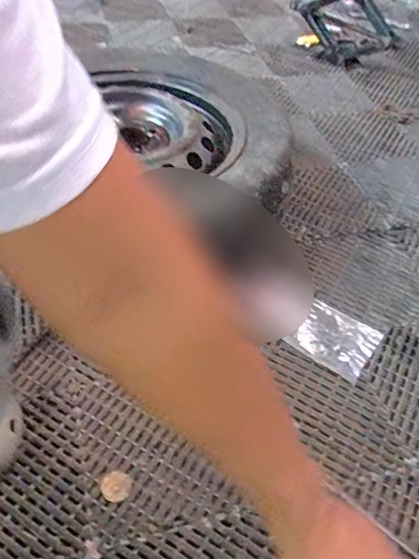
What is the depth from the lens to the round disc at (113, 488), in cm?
57.2
